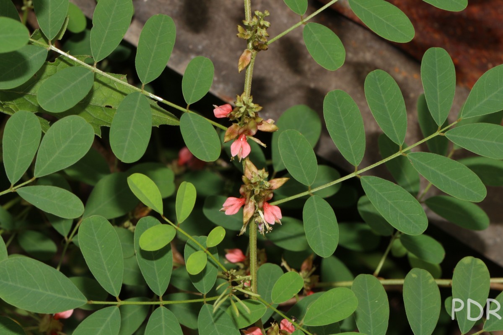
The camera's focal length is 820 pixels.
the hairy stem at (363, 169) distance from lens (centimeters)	19.2
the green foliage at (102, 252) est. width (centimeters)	0.8
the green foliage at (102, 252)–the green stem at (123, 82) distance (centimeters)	3.9
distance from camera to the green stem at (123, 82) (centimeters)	18.5
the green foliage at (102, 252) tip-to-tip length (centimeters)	1.8
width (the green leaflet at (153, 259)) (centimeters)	0.8
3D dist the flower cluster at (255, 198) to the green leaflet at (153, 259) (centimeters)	2.7
